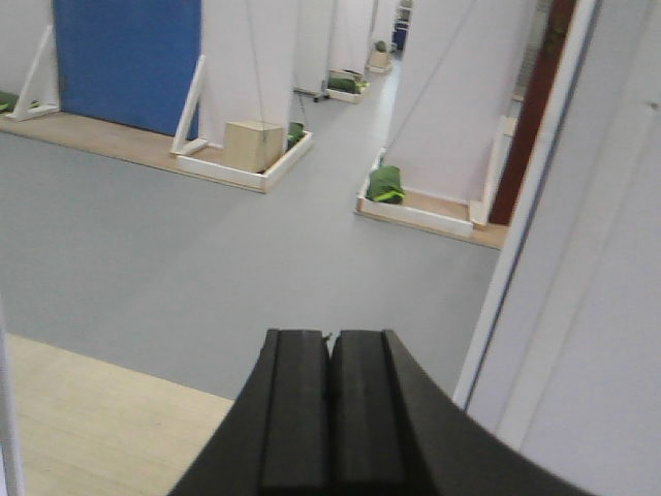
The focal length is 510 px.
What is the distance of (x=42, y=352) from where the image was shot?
141.0 cm

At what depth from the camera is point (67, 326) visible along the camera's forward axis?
1541 millimetres

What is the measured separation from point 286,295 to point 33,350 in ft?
2.638

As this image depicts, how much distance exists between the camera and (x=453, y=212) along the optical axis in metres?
2.875

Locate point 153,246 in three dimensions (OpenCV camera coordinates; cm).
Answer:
(-68.8, 6.5, 203.8)

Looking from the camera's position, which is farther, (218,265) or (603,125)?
(218,265)

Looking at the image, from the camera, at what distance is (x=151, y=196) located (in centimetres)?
244.5

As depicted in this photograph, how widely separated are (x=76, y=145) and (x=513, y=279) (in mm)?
2935

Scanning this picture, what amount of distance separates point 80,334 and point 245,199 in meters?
1.195

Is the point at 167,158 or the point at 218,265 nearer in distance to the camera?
the point at 218,265

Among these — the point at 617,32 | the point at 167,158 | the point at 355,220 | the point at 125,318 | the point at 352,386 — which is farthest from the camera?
the point at 167,158

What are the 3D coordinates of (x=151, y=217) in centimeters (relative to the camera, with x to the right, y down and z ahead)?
(-76.9, -5.6, 225.1)

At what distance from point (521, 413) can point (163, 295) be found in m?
1.448

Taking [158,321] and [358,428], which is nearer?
[358,428]

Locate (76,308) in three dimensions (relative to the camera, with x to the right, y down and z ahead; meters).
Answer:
(-0.786, 0.248, 1.622)

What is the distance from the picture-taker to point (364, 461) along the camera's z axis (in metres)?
0.078

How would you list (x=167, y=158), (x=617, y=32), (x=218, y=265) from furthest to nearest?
(x=167, y=158), (x=218, y=265), (x=617, y=32)

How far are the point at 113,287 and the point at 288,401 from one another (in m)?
1.813

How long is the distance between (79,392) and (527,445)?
1153mm

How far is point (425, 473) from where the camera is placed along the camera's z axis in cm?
7.0

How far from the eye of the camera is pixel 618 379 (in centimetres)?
48.7

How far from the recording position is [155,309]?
66.02 inches

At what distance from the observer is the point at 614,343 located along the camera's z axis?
18.77 inches
